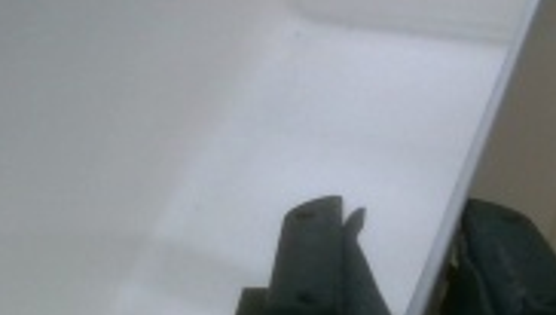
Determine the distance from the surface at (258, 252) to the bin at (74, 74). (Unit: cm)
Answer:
9.8
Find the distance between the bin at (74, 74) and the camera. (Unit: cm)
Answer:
26.2
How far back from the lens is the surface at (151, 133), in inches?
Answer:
11.6
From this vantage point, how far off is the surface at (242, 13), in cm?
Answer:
32.5
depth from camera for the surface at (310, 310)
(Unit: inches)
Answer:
2.9
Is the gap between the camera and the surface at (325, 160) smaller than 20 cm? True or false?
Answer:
False.
